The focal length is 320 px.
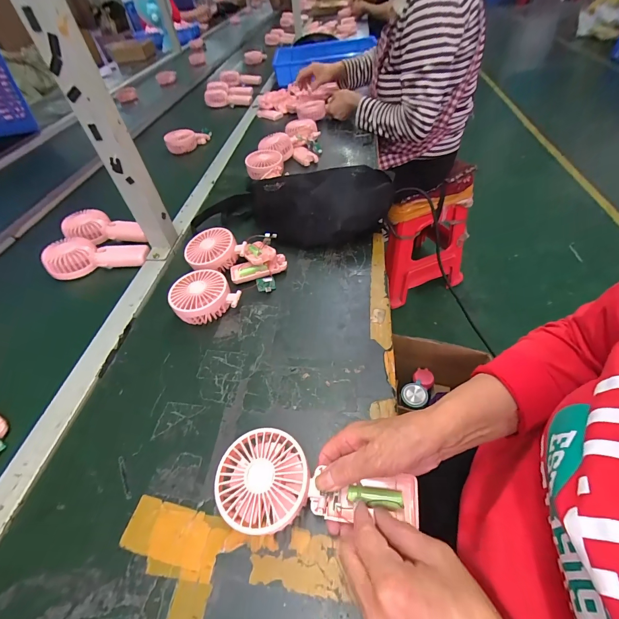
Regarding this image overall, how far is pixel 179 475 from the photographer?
1.135 feet

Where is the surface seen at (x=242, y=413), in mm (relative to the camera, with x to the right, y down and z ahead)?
(-81, 126, 384)

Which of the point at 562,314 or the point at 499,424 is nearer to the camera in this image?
the point at 499,424

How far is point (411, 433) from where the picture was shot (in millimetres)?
272

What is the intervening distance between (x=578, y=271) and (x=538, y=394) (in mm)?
1441

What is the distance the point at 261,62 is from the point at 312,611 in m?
1.941

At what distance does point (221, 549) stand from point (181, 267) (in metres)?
0.454

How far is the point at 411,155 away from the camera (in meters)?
0.925

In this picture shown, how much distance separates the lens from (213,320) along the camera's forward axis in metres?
0.483

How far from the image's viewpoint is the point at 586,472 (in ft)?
0.607

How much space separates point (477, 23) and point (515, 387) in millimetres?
860

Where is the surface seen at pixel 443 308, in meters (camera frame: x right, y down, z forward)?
(0.566, -0.004, 1.337)

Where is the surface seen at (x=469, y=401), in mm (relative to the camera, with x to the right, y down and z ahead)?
(146, 84, 289)

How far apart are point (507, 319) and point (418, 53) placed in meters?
1.001

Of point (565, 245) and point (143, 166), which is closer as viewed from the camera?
point (143, 166)

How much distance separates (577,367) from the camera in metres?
0.289

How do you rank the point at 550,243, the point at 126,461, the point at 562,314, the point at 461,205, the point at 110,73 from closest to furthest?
the point at 126,461, the point at 461,205, the point at 562,314, the point at 550,243, the point at 110,73

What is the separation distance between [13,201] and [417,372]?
143.8 cm

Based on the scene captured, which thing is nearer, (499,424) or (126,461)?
(499,424)

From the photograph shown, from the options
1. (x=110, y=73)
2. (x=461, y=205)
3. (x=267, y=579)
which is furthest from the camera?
(x=110, y=73)

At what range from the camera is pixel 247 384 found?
40.9 centimetres

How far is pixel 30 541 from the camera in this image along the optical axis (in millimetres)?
316

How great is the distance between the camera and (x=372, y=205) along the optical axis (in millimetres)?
536
